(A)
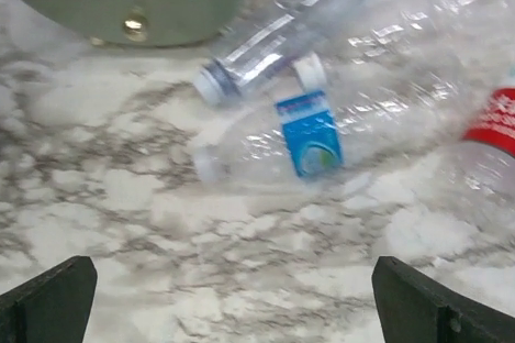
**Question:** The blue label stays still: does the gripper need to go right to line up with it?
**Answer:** yes

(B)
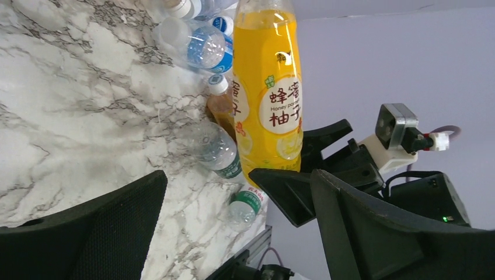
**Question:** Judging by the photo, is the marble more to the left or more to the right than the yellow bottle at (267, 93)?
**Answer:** left

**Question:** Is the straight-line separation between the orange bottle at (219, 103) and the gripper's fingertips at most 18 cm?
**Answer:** no

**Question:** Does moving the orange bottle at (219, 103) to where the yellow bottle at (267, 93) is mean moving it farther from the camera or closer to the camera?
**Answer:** closer

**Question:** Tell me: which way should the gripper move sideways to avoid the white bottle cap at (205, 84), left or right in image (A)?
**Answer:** right

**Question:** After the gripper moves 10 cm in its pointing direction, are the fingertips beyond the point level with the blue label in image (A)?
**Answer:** no

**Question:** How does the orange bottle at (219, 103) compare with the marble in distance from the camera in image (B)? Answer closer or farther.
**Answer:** farther

